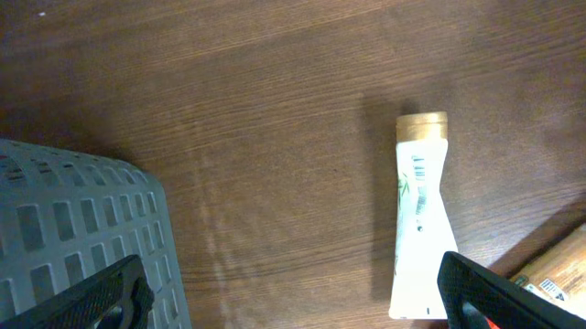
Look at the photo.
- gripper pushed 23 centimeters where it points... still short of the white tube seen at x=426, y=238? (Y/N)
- N.
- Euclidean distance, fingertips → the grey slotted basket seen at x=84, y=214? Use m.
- 0.192 meters.
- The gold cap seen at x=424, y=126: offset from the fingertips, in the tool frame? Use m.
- Right by 0.128 meters; down by 0.022 meters; forward by 0.207 meters.
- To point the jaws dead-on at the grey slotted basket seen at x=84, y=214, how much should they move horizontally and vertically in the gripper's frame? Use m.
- Left by 0.152 meters; down by 0.054 meters.
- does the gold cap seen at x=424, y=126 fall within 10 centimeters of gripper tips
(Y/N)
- N.
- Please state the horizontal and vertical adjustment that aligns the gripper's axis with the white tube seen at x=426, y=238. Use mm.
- Right by 132 millimeters; down by 125 millimeters.
